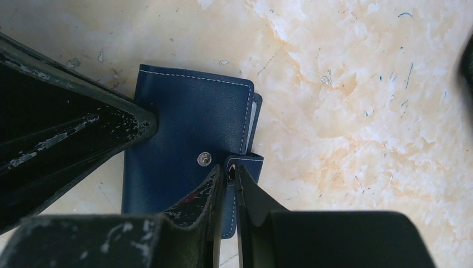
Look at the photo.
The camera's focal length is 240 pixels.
Hey, is the hand aimed at the blue wallet at column 206, row 104 to within about 2 centimetres? -> no
Distance of the silver snap at column 204, row 159 from the lens? Answer in centimeters. Digits only. -> 14.9
Would you say the silver snap at column 204, row 159 is left or right of the gripper? -> left
Along the line the hand is pointing, how far ahead of the fingertips does the blue wallet at column 206, row 104 lie? Answer in centimeters. Digits only. -> 2.5
